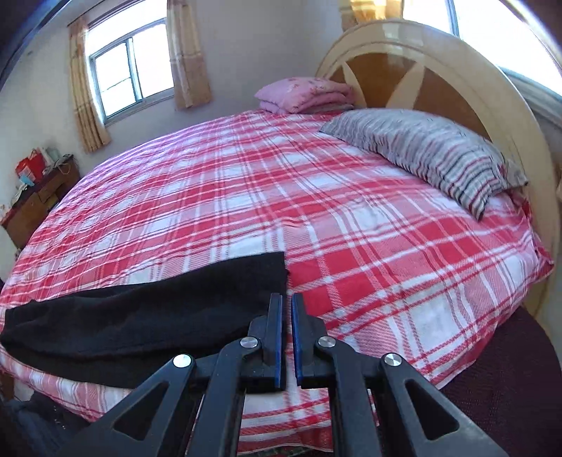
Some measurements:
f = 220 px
Relative to the camera, the surface at [228, 72] sits at a depth of 1.612 metres.
The picture puts the surface at [250, 388] at a depth of 0.062 metres.
In this photo, of the surface at [181, 245] and the surface at [135, 137], the one closer to the camera is the surface at [181, 245].
Along the camera's viewing axis, the surface at [294, 82] is 0.961 metres out.
The surface at [414, 157] appears at a camera distance of 0.375 metres.
